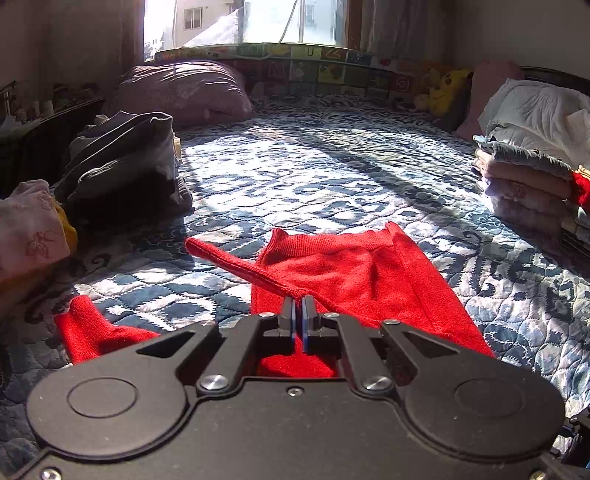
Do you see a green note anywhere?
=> no
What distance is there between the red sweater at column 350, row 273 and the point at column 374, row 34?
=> 171.5 cm
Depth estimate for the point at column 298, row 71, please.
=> 147.4 cm
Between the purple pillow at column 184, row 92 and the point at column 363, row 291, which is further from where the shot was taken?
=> the purple pillow at column 184, row 92
